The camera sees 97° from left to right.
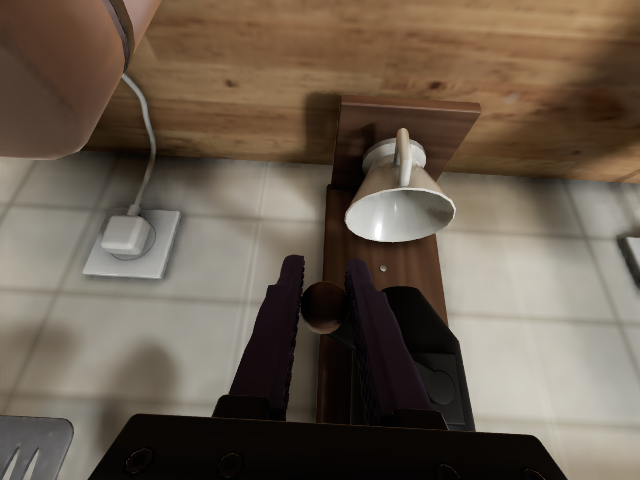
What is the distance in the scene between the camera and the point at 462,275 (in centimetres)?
32.5

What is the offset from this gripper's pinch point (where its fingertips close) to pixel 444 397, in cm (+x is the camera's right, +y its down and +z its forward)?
(6.5, 6.8, -1.2)

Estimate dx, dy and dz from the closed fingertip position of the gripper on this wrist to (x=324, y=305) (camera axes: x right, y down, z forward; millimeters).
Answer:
(-1, 13, -34)

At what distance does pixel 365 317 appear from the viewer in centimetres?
11.0

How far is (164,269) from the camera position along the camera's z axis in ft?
1.025

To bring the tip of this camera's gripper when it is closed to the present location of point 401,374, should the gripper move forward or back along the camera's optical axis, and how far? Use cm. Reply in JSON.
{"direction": "back", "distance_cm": 8.5}

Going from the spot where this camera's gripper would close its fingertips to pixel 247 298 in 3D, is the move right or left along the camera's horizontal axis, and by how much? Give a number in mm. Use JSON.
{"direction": "left", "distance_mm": 81}

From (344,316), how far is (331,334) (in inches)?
1.54

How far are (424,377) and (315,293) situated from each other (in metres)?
0.083

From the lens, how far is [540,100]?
0.284 metres

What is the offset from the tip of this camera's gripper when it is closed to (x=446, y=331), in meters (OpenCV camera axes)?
(0.086, 0.047, 0.033)

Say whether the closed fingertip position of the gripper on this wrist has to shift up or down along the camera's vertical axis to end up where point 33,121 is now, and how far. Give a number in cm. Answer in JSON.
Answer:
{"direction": "up", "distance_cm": 6.5}

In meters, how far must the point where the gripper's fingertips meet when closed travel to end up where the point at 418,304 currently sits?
0.089

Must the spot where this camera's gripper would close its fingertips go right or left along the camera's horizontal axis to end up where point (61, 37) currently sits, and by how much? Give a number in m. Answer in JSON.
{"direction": "left", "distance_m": 0.097}

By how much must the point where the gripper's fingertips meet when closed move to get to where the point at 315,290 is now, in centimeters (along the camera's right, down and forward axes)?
(-0.5, 0.7, -3.1)

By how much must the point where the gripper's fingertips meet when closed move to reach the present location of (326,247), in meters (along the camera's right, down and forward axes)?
(0.004, -0.009, 0.150)

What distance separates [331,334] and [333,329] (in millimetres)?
30

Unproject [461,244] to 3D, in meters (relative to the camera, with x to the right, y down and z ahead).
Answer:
(0.170, 0.005, 0.342)

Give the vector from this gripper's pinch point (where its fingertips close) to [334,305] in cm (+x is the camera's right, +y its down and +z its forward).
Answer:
(0.4, 1.3, -3.4)

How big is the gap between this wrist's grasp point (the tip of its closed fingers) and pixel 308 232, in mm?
178
